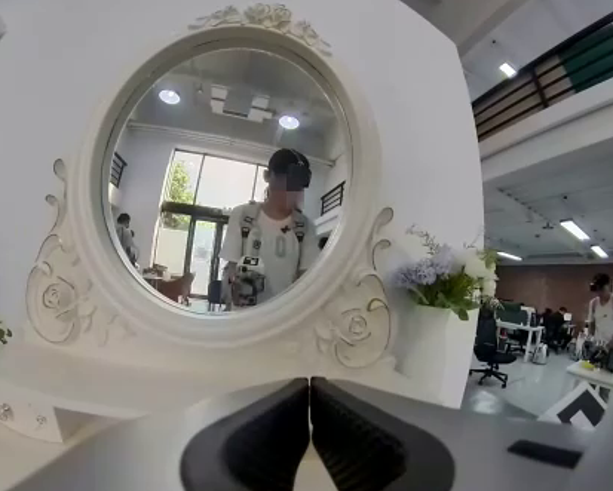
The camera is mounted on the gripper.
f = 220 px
1. Identify the one closer to the camera: pixel (296, 405) or pixel (490, 387).
pixel (296, 405)
2. Identify the one closer to the camera: pixel (312, 107) or pixel (469, 273).
pixel (469, 273)
3. Identify the one closer to the camera: pixel (178, 183) or pixel (165, 367).
pixel (165, 367)
4. How much distance separates the camera from pixel (132, 350)? Use inches.
10.8
5. How distant is pixel (165, 367) from pixel (469, 273)? Use inches.
20.2
